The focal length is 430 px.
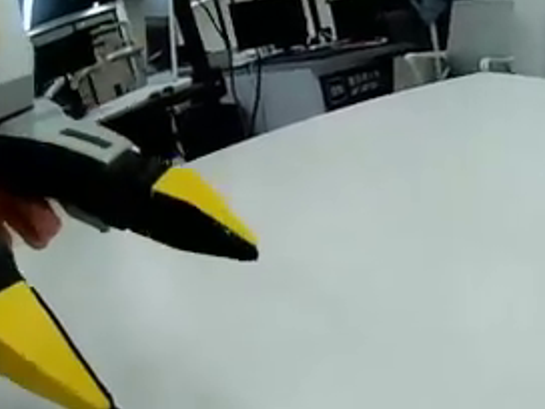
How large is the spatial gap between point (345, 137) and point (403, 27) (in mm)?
2217

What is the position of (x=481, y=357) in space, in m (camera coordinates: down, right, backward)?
(0.073, 0.107, -0.185)

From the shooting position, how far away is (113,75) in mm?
4415

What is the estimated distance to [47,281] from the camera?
1.223ft

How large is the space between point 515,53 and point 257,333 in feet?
7.595

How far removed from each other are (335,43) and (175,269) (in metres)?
2.663

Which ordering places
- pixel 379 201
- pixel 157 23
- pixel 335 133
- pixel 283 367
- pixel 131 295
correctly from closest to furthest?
1. pixel 283 367
2. pixel 131 295
3. pixel 379 201
4. pixel 335 133
5. pixel 157 23

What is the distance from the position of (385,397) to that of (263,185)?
1.052 feet

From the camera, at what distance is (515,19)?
185.0 centimetres

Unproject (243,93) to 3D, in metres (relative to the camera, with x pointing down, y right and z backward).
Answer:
(-0.656, -0.162, -2.431)

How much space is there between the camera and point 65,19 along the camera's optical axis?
4.740m

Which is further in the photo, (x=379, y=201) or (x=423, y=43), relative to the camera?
(x=423, y=43)

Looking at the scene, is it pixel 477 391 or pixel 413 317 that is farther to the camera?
pixel 413 317

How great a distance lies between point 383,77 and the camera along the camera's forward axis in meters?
2.280

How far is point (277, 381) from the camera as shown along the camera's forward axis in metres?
0.202

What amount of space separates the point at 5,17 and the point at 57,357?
0.442ft

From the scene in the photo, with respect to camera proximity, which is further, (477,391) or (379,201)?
(379,201)

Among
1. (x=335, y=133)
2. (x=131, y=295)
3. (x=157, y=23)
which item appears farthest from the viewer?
(x=157, y=23)

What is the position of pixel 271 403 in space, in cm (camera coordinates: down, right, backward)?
(9.6, 0.0, -18.9)

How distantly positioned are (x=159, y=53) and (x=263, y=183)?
0.474m

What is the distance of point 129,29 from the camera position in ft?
16.054

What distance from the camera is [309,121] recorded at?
28.22 inches

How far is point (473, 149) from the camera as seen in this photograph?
1.512 ft
